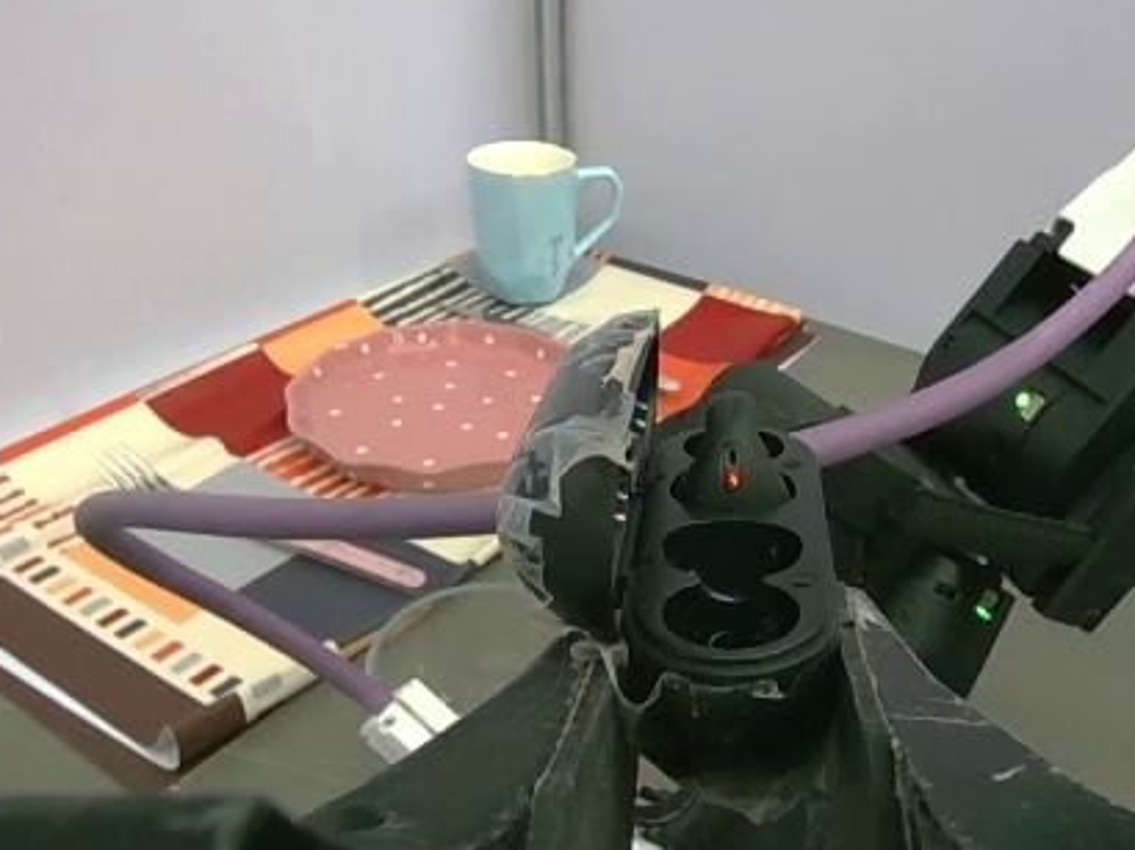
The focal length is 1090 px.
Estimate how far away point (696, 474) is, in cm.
13.2
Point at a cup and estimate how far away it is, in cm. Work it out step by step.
Pixel: (524, 178)
Edges: (545, 145), (545, 300)
Size in the image = 300 − 145 = 155 px
Real size ≈ 12.1 cm
Distance from the camera = focal length × real size ÷ size in the image = 1090 × 12.1 ÷ 155 = 85.1 cm
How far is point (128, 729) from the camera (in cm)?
47.3
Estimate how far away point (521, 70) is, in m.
0.973
